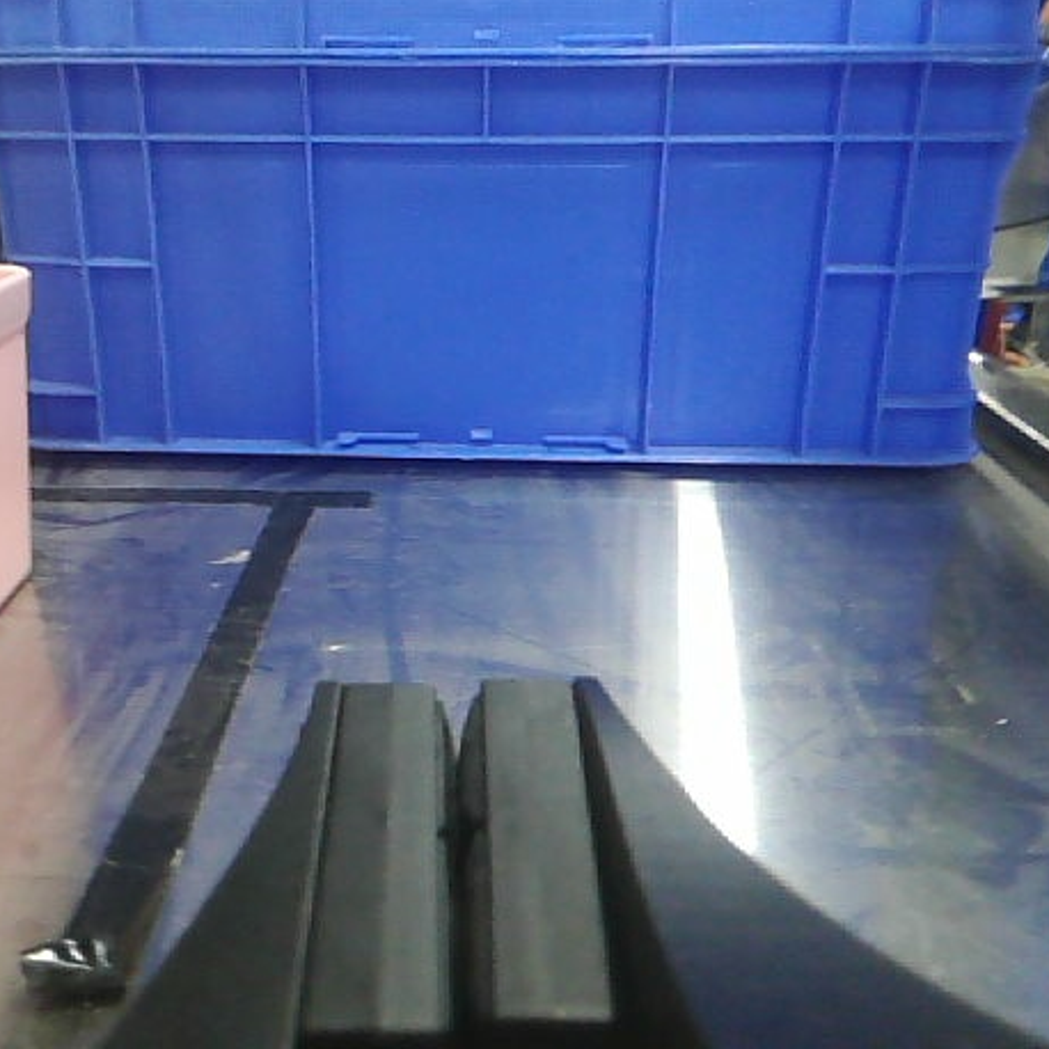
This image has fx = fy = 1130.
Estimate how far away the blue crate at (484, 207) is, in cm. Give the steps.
True span: about 40.7 cm
Edge pixels: (1, 207), (992, 207)
Span in the image = 992 - 1 = 991 px
Depth = focal length * true span / span in the image = 1130 * 40.7 / 991 = 46.4 cm
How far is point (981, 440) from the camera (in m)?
0.540
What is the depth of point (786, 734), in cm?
31.0
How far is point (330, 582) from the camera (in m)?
0.398
